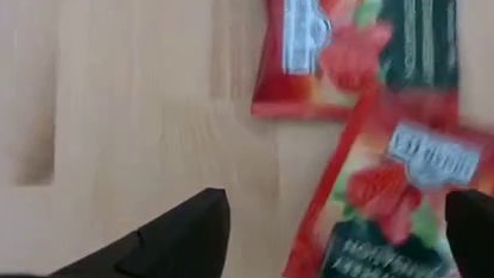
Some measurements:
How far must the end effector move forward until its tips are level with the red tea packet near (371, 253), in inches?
0.7 inches
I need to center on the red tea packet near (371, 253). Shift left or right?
right
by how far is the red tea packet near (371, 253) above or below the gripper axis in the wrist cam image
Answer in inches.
1.3 inches down
